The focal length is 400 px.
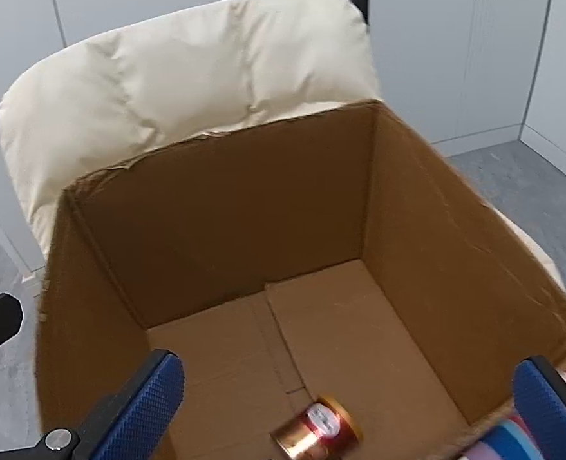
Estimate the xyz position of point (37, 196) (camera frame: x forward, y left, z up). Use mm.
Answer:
(401, 291, 40)

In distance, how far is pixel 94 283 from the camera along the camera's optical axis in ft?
1.078

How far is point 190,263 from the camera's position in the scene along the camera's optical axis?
0.399 meters

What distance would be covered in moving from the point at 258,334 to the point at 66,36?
78.2 centimetres

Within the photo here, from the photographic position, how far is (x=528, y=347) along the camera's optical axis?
8.84 inches

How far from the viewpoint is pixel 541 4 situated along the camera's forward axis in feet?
3.306

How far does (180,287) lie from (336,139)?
8.79 inches

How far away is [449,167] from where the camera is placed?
27.1cm

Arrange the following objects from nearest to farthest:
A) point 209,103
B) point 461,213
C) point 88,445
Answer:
point 88,445 < point 461,213 < point 209,103

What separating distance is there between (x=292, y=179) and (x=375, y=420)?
247mm

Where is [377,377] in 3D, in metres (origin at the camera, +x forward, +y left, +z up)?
(0.379, -0.094, -0.152)

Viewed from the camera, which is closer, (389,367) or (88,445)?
(88,445)

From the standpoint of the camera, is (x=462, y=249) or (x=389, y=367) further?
(x=389, y=367)

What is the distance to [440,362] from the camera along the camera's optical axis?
0.361 m

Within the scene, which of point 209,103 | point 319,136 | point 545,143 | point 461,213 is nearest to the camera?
point 461,213

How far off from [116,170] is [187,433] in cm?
25.6

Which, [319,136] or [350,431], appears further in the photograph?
[319,136]

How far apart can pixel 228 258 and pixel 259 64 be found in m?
0.264

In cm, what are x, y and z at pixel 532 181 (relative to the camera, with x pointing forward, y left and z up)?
(121.8, -88.7, 18.4)

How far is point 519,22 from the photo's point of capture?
104.3 cm

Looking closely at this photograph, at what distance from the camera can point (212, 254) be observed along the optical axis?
403 mm

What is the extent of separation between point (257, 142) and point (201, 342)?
0.755ft

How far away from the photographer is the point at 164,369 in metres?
0.101
